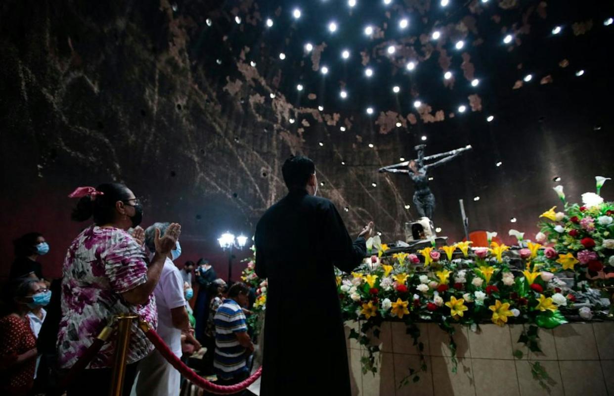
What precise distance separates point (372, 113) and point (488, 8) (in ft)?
15.2

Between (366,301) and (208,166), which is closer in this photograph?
(366,301)

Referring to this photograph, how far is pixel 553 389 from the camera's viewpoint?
82.7 inches

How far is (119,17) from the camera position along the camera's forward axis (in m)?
5.75

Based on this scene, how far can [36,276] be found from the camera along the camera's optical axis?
9.77ft

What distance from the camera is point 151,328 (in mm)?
1394

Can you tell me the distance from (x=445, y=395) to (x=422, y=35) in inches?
439

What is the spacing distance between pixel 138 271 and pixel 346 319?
2.21 meters

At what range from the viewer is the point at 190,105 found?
23.5 feet

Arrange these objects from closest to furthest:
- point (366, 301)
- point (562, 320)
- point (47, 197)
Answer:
1. point (562, 320)
2. point (366, 301)
3. point (47, 197)

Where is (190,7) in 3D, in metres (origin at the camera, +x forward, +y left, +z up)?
(7.29, 2.90, 4.76)

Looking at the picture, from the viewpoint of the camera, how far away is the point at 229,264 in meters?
6.78

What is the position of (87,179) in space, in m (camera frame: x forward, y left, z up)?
(4.87, 3.66, 0.31)

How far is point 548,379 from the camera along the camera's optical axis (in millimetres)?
2115

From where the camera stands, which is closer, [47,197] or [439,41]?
[47,197]

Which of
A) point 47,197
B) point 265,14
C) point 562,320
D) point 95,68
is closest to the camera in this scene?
point 562,320

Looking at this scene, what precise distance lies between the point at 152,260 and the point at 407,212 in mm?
10554

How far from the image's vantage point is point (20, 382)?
2375mm

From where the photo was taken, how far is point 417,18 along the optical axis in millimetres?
10031

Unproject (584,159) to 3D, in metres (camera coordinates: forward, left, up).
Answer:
(7.49, -7.12, 0.99)

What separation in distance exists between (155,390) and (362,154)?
10.2m

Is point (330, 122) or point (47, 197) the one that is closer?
point (47, 197)

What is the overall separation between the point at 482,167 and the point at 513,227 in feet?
7.07
